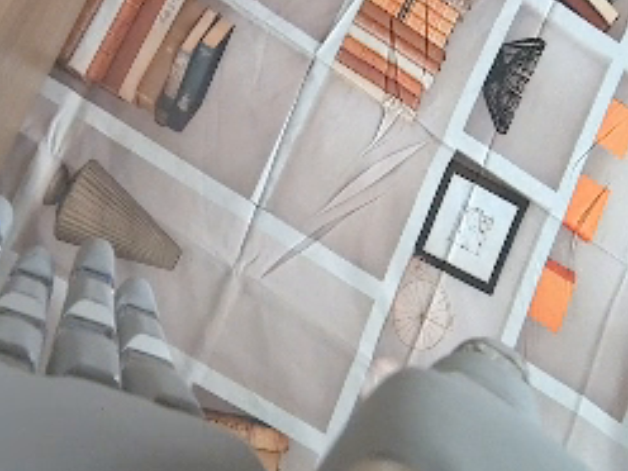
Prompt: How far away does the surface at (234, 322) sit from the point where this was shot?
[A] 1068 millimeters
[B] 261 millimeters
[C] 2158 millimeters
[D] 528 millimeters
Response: D

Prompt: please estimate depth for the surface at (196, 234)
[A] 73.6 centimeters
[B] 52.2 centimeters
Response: B

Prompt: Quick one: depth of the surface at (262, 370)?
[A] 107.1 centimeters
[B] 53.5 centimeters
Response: B

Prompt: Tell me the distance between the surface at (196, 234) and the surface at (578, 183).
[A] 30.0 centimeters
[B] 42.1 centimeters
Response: B

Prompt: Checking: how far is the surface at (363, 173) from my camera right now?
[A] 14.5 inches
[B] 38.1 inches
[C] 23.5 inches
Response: C

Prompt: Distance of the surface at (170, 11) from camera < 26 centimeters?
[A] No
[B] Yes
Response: A

